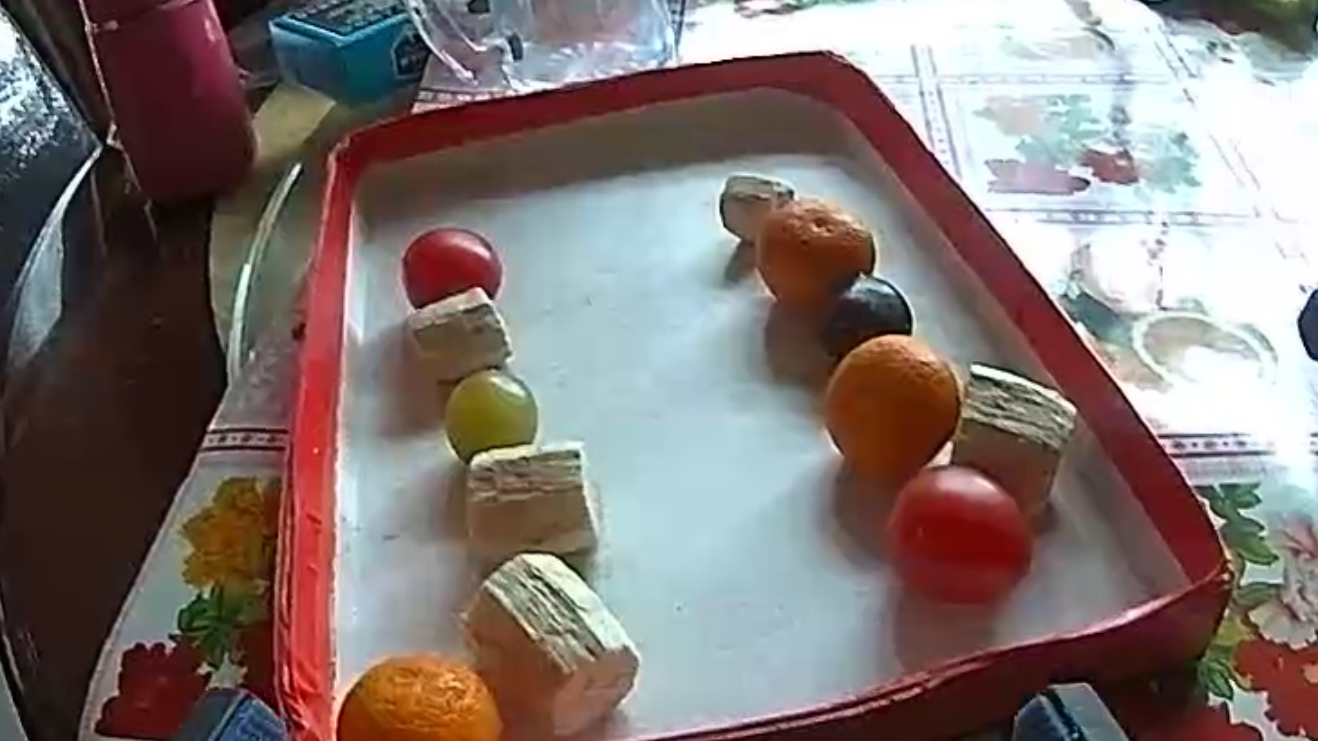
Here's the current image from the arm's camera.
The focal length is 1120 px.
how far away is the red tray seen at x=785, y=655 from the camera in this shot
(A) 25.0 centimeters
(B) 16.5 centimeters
A
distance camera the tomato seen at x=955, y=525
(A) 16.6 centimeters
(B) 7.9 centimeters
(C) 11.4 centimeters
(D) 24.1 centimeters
D
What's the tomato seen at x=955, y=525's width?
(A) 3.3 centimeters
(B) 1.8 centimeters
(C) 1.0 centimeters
A
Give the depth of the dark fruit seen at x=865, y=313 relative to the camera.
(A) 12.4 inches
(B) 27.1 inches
A
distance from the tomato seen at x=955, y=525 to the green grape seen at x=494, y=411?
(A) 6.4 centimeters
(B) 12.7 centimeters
B
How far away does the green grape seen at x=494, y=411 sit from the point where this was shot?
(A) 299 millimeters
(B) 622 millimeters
A
